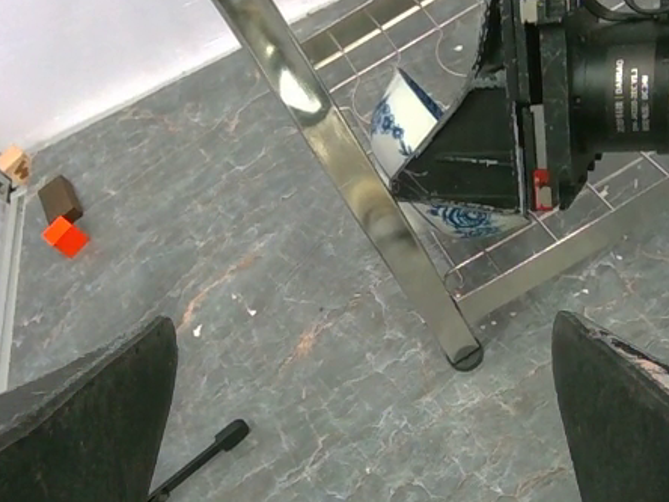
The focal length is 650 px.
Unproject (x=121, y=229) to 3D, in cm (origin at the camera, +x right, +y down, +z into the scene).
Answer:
(-19.6, -1.9, 61.2)

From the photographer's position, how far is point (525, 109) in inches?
10.64

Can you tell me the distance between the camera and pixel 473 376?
404 mm

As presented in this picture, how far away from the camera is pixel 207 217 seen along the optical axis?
1.886ft

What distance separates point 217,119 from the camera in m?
0.643

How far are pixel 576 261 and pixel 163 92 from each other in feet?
1.572

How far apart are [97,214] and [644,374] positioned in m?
0.609

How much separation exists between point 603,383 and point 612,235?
12.94 inches

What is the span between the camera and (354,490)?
396 mm

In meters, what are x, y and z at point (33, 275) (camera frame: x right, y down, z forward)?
(-0.283, 0.023, 0.629)

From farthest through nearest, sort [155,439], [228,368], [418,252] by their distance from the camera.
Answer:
[228,368], [418,252], [155,439]

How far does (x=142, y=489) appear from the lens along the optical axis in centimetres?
12.7

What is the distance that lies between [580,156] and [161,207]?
425mm

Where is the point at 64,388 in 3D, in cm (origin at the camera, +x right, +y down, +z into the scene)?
(-4.1, 2.1, 10.1)

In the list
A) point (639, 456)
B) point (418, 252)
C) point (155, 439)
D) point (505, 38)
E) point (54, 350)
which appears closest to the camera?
point (639, 456)

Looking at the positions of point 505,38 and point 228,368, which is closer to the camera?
point 505,38

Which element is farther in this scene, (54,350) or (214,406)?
(54,350)

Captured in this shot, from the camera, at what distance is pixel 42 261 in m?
0.635

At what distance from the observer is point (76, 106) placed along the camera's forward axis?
73.6 cm

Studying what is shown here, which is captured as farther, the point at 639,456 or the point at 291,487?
the point at 291,487

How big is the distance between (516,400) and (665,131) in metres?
0.194

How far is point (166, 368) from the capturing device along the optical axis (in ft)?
0.468

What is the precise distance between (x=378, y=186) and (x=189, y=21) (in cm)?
47.9
